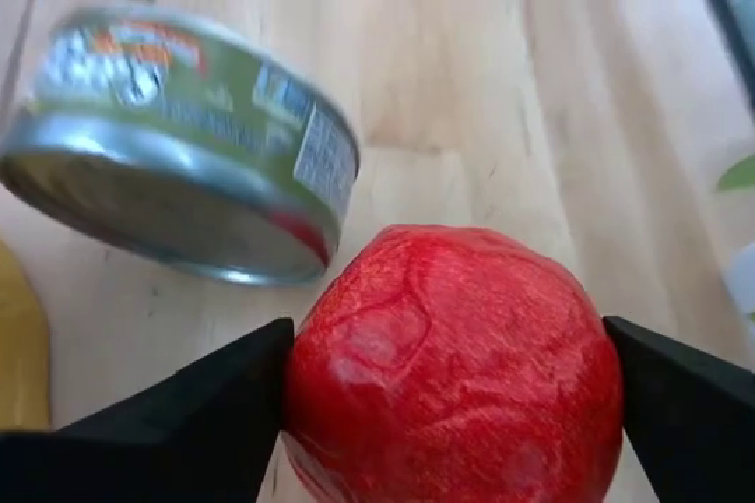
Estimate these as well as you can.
how much distance between gripper fingers and the red apple
=> 3.2 cm
